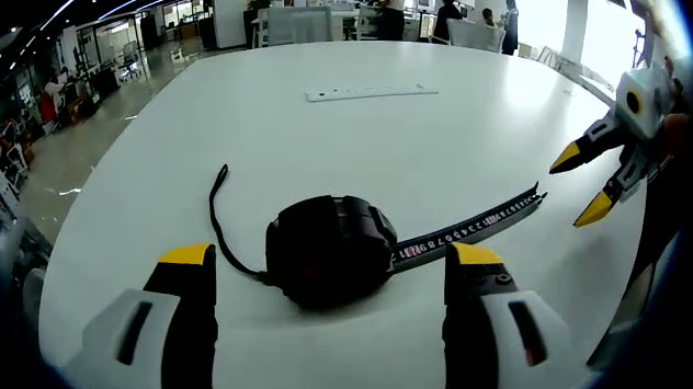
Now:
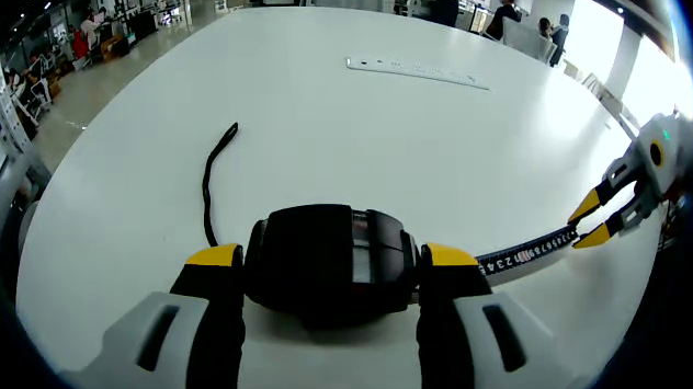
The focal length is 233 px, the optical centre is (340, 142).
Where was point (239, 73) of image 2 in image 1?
[216, 122]
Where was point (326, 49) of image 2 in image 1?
[287, 87]
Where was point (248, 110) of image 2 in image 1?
[233, 152]
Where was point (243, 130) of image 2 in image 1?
[233, 170]
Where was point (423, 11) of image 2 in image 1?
[372, 29]
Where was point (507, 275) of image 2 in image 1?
[481, 238]
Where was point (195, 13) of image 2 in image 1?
[153, 66]
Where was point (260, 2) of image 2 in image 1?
[214, 47]
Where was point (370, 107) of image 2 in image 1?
[335, 131]
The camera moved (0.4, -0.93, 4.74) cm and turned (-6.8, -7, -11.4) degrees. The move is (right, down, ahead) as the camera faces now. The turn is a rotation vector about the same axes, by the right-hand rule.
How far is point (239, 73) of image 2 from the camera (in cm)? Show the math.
Match in image 1: (216, 122)
Lens distortion: too large to triangulate
Depth by eye ≈ 33.4 cm
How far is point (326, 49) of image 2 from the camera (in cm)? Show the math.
Match in image 1: (287, 87)
Lens distortion: small
Corrected for the turn = (287, 87) rotated by (6.8, 7, 11.4) degrees = (330, 51)
Shift in x = 330 - 326 = 4 px, too small to triangulate
Depth by eye ≈ 42.8 cm
